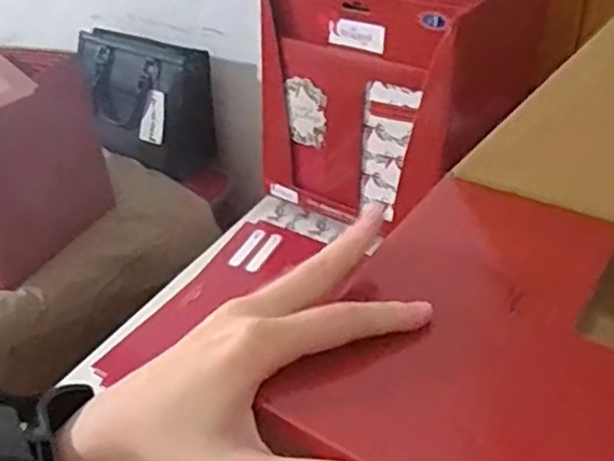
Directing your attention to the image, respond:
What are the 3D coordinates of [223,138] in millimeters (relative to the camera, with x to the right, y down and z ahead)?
(-149, -160, 1206)

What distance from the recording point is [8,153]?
82.4 cm

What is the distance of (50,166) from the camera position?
0.90m

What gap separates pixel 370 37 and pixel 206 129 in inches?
22.29

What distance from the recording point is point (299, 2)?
0.65m

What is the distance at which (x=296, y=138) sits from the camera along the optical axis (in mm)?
721

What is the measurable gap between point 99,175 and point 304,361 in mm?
769

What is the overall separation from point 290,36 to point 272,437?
0.48 metres

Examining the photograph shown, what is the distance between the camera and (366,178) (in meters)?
0.70

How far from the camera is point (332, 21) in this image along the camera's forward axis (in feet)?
2.13

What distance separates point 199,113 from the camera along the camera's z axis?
113.6cm

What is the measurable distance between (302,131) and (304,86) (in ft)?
0.15

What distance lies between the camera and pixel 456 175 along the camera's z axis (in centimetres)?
40.9

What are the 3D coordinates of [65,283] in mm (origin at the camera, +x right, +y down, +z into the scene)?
(-324, 70, 897)

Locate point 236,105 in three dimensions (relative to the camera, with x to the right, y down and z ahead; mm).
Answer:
(-125, -214, 1190)

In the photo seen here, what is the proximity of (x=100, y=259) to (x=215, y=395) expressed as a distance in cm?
72.0

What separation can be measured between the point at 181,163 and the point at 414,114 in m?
0.59

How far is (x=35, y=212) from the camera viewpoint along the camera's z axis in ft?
3.00
